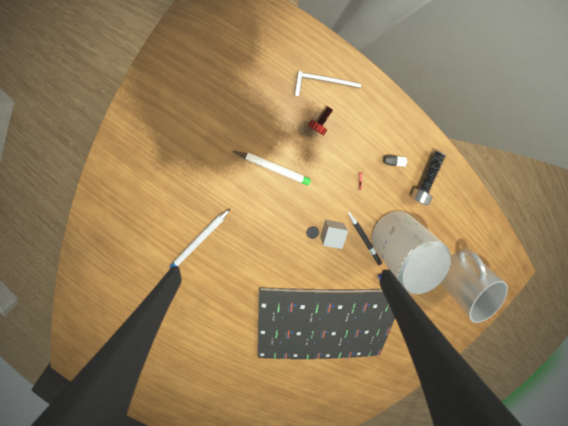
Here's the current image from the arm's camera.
What distance separates the block located at (334,233) from the camera? Answer in centimeters. No need to be exact. -> 35
camera to the can located at (411,252) distance pls
Answer in centimeters. No need to be exact. -> 27
depth of the bolt located at (321,122)
Answer in centimeters. No need to be exact. -> 31
Estimate the camera's range to the plug located at (394,161). Answer in centimeters. No need to be exact. -> 33
Camera-to-hex key located at (322,79) range? Answer in centimeters. No need to be exact. -> 30
Is it the case that the point at (471,64) is closer to the camera than the coin located at (312,232)? Yes or no? -> No.
Estimate the distance between the camera and the point at (277,335). Answer in centimeters. No need to be exact. -> 44
The coin located at (312,232) and the point at (389,337): distance? Answer in centimeters. No need to be exact. -> 29
